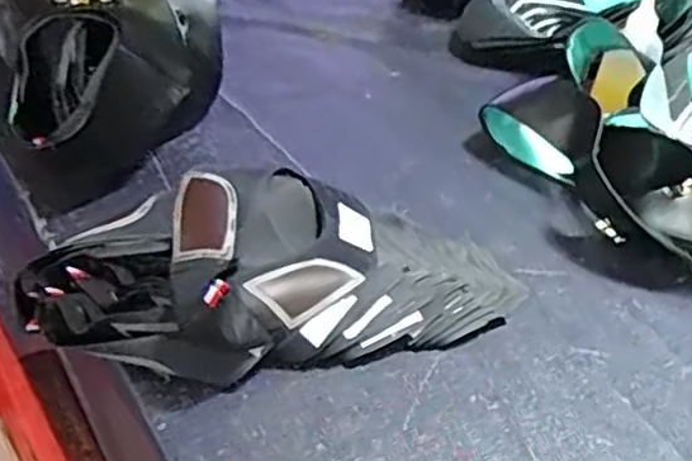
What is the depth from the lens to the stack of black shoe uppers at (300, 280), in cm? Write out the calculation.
Opposite edges: (30, 331), (475, 247)
True span across the view ≈ 33.6 cm
Span in the image = √((475 - 30)² + (331 - 247)²) = 453 px
Focal length ≈ 780 px
Distance from the camera = focal length × true span / span in the image = 780 × 33.6 / 453 = 57.9 cm
